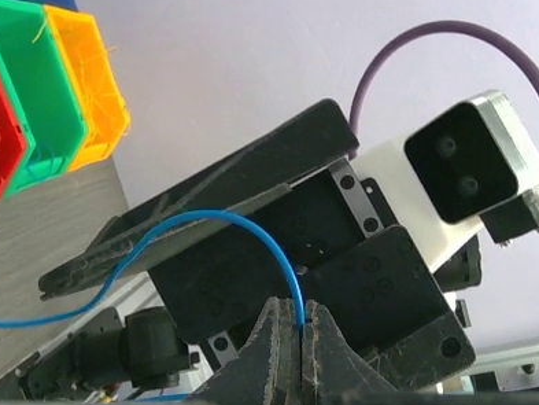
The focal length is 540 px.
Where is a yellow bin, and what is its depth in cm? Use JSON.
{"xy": [76, 30], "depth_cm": 67.8}
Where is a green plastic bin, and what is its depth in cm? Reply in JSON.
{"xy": [24, 48], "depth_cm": 57.7}
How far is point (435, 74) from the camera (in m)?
0.80
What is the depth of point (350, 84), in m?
0.82
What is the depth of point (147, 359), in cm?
56.7
